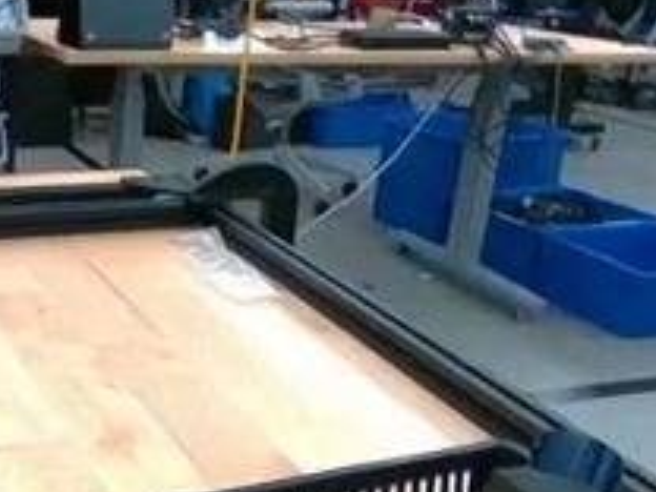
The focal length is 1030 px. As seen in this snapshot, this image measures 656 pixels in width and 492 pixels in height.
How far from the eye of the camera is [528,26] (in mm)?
3343

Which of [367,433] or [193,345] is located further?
[193,345]

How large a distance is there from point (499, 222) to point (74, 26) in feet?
5.35

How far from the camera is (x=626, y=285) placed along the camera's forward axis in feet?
10.16

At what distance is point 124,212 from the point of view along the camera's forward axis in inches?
30.93

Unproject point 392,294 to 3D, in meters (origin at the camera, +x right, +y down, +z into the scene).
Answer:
(0.176, 0.152, 3.230)

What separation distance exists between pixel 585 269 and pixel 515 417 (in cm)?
273.4

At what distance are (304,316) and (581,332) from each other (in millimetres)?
2602

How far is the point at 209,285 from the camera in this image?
692 mm

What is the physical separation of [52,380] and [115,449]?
0.257 feet

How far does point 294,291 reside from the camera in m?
0.70

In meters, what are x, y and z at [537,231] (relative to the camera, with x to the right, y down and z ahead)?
(0.594, -0.035, 3.300)

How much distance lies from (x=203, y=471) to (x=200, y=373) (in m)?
0.10

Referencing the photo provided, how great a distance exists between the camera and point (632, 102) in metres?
6.48

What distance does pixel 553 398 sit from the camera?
268.2 centimetres

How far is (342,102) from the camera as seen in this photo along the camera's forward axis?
425.3cm

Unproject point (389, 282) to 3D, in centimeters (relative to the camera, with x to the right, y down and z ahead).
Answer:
(17.2, 11.8, 334.9)

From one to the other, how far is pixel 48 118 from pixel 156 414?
3.22m

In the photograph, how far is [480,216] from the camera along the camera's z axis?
336.0 centimetres
